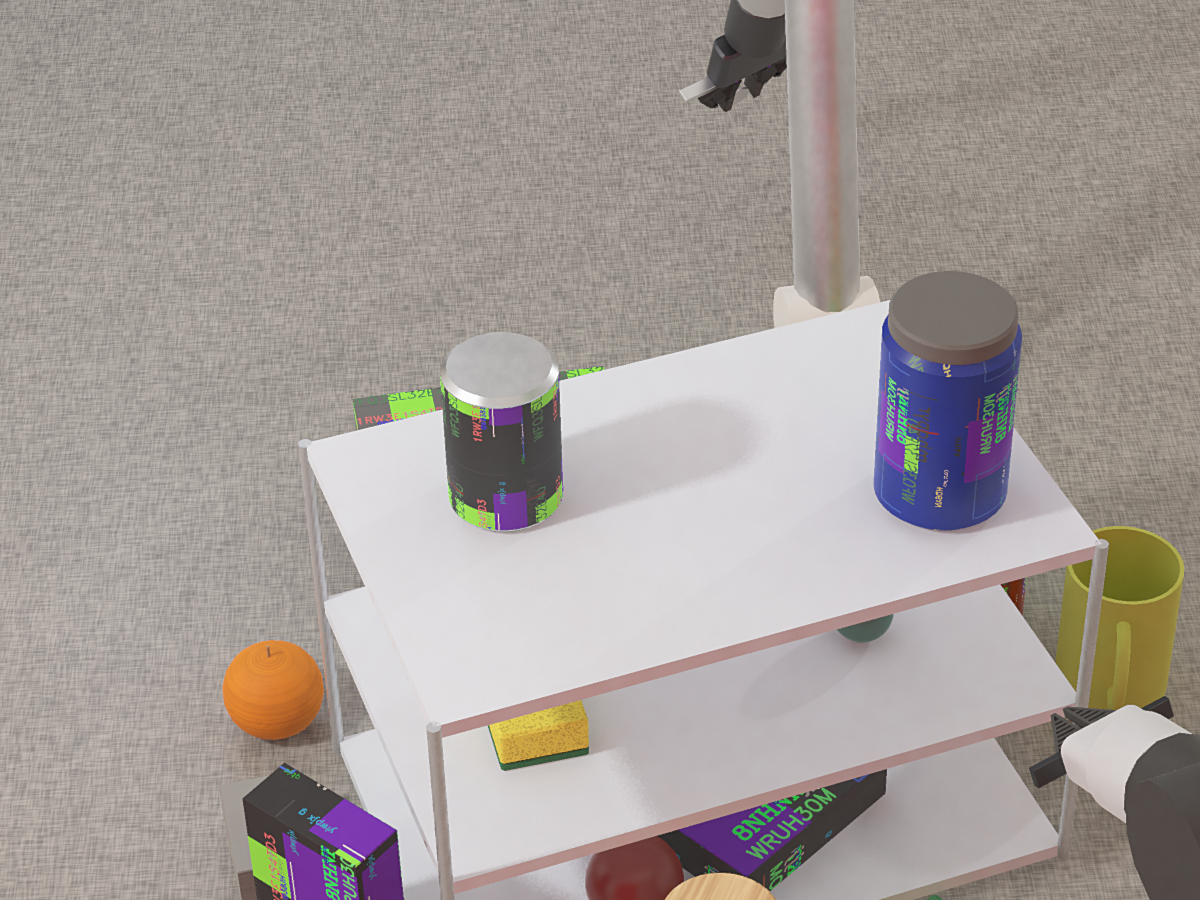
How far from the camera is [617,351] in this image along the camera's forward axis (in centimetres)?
243.9

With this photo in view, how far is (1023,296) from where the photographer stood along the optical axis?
2487 millimetres

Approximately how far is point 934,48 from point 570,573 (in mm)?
1152

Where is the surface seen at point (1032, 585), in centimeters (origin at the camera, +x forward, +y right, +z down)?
(220.7, 33.2, 10.4)

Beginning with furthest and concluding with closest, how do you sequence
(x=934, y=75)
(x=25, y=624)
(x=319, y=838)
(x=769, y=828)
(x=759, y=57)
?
1. (x=934, y=75)
2. (x=759, y=57)
3. (x=25, y=624)
4. (x=769, y=828)
5. (x=319, y=838)

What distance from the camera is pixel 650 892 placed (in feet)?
6.221

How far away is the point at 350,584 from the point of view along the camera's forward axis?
7.292 feet

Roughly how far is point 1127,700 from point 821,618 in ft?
1.356

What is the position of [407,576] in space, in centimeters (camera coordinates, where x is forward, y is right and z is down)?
(179.9, -12.1, 7.9)

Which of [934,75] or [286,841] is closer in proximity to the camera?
[286,841]

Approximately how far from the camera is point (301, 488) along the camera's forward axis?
7.580ft

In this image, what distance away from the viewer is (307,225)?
258.7 centimetres

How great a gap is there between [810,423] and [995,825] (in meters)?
0.326

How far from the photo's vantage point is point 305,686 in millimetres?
2063

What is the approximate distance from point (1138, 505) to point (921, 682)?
43.2cm

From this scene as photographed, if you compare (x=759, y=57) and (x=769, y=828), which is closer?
(x=769, y=828)

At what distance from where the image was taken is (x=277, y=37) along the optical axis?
2.831 metres
